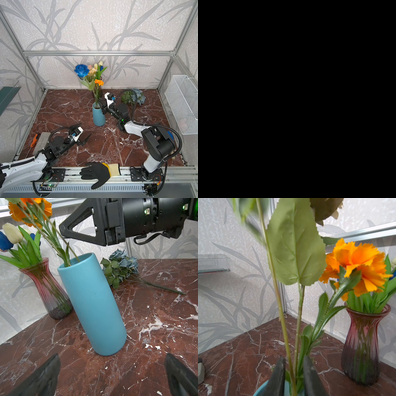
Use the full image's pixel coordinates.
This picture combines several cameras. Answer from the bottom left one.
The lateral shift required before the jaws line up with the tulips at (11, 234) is 26 cm to the left.
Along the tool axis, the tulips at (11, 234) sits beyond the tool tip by 27 cm.
